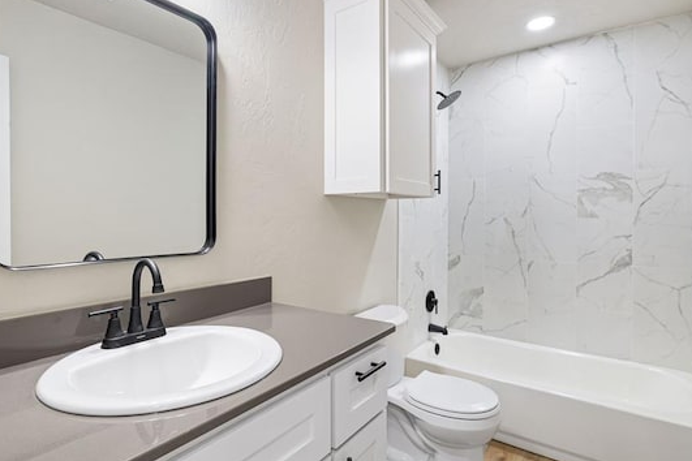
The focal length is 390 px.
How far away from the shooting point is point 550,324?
2647 mm

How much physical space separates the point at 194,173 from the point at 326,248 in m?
0.72

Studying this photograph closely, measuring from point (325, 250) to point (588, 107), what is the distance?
2001 mm

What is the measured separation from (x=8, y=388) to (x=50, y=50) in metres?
0.76

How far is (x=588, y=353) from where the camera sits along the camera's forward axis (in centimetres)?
252

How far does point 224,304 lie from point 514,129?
2.37 meters

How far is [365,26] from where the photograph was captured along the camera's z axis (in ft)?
5.20

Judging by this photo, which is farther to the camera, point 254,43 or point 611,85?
point 611,85

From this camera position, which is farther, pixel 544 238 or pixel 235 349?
pixel 544 238

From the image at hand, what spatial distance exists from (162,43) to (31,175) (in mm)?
529

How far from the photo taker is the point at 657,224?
2301 millimetres

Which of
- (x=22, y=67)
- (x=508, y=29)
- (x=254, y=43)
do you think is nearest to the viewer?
(x=22, y=67)

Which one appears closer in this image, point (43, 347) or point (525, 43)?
point (43, 347)

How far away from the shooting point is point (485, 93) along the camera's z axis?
2871mm

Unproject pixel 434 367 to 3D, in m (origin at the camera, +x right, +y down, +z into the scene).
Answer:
(0.53, 0.82, 2.34)

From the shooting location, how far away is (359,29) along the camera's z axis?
1606 mm

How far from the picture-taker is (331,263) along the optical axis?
181 cm

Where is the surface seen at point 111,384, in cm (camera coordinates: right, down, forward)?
(-52, 34, 87)

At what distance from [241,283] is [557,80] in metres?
2.46

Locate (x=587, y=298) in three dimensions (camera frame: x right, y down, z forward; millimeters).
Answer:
(1555, 440, 2525)

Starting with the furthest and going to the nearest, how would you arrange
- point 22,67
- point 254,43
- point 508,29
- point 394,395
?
point 508,29 > point 394,395 > point 254,43 > point 22,67

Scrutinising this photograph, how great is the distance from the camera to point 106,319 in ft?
3.26

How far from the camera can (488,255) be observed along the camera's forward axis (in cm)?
288
